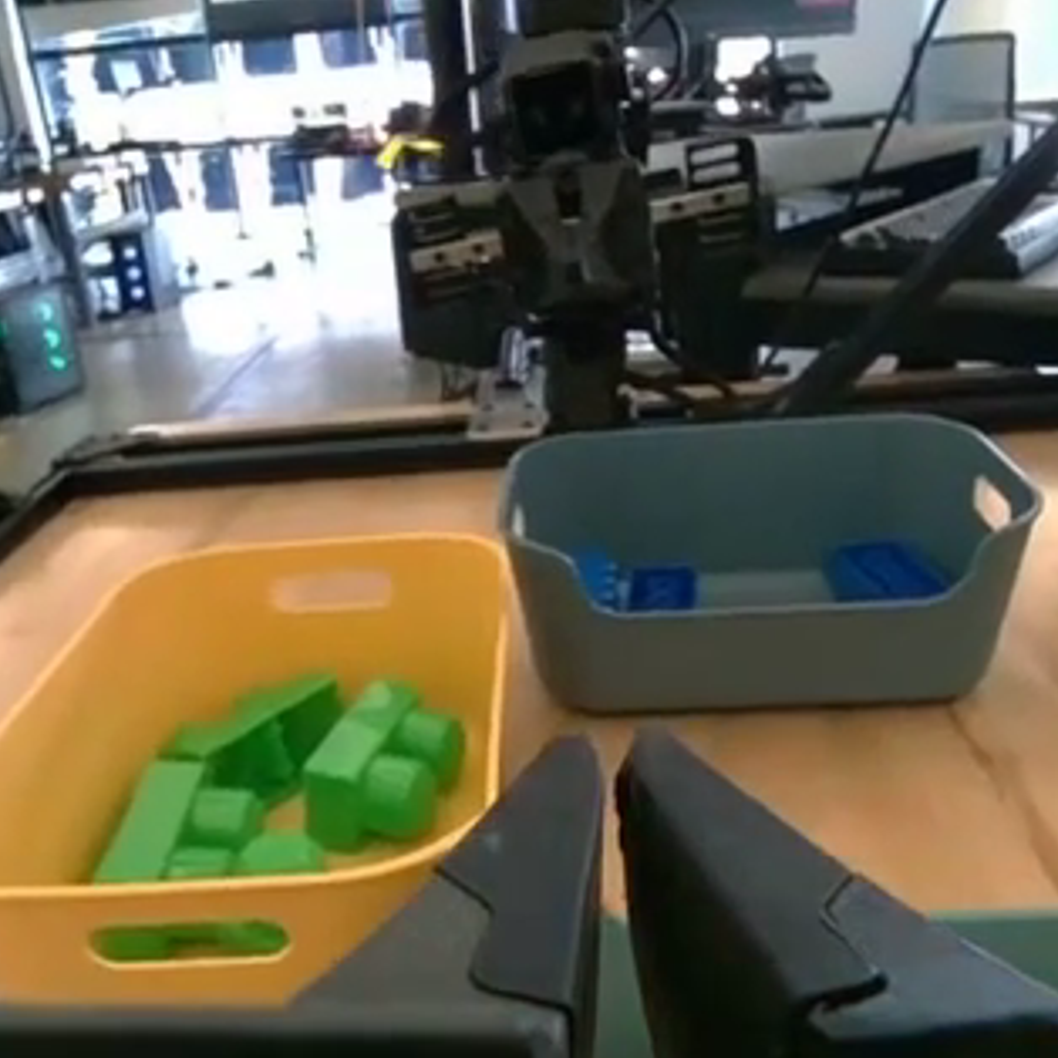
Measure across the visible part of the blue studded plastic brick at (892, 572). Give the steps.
Actual size ≈ 5.1 cm
Edge pixels: (827, 572), (941, 572)
Size in pixels = 941 − 827 = 114 px
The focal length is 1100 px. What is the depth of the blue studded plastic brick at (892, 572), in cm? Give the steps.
Distance from the camera = focal length × actual size / size in pixels = 1100 × 5.1 / 114 = 49.2 cm
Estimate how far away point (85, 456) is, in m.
0.779
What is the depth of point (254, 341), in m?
5.007
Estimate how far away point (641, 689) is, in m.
0.425
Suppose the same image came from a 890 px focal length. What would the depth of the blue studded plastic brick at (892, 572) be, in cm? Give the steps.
Distance from the camera = focal length × actual size / size in pixels = 890 × 5.1 / 114 = 39.8 cm
